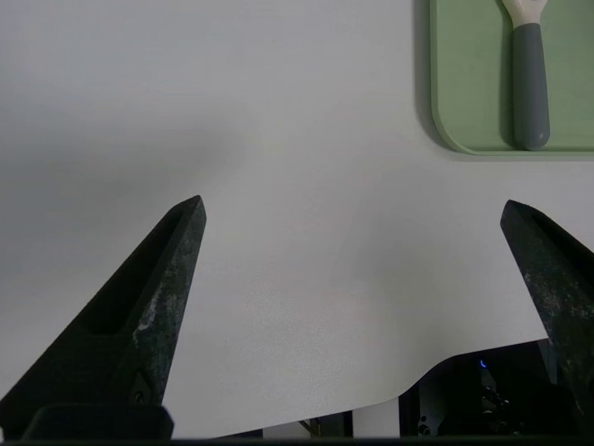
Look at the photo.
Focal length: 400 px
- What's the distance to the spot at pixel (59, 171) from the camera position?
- 0.213 meters
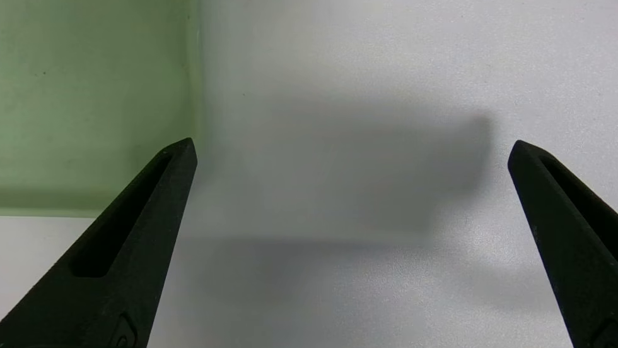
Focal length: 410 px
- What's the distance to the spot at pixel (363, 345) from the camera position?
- 0.160 meters
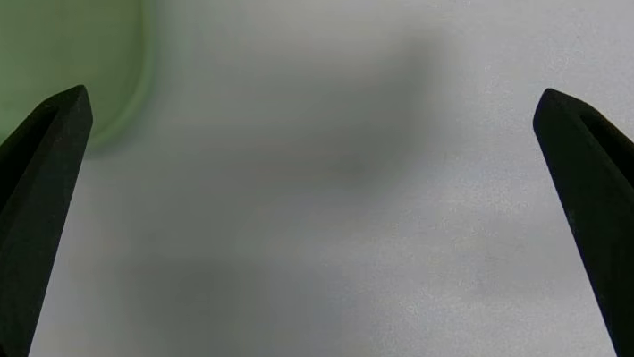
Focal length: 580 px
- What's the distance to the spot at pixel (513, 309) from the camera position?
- 0.199 meters
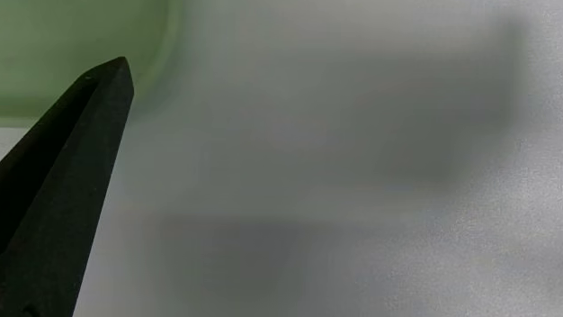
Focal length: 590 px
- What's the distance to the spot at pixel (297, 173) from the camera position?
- 0.169 meters
